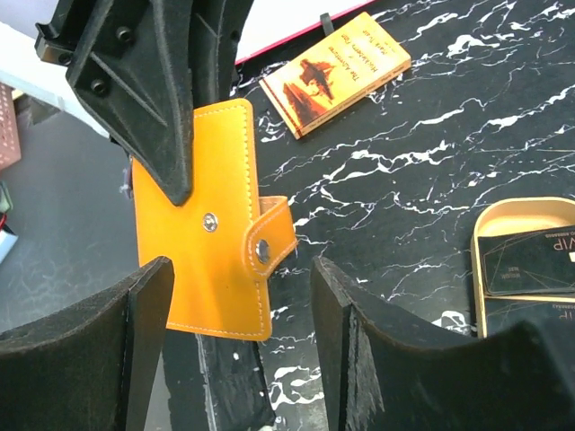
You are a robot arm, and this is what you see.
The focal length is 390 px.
Q: Tell me whether the tan tray at (517, 215) sits left of the fingers. (yes/no)
A: No
Q: Robot, how far forward along the gripper's axis is the tan tray at (517, 215) from your fingertips?
A: 0.16 m
Q: Should the TCP slide left or right to align with the black credit card at (537, 262)?
A: Right
Q: What's the forward offset of the wallet at (225, 235) from the fingertips along the tool axis?
A: 0.02 m
Q: Distance from the jaw tips to the black credit card at (537, 262) along the approach axis?
A: 0.11 m
